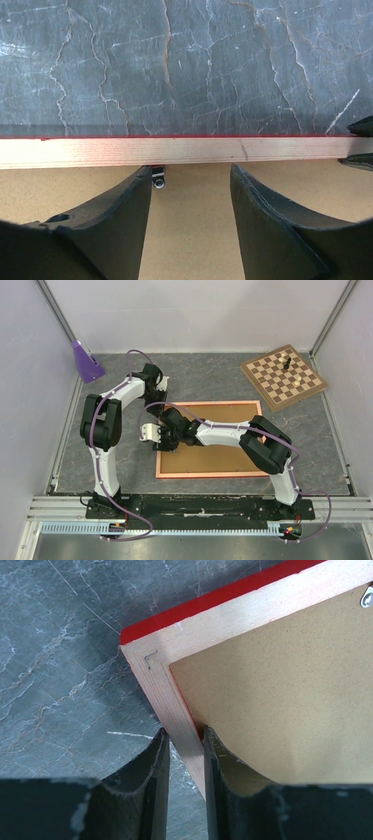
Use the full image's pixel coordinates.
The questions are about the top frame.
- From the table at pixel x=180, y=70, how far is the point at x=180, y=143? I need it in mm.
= 49
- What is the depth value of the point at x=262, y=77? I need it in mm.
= 175
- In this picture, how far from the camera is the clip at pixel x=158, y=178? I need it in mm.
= 155
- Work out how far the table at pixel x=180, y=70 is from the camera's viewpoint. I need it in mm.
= 162
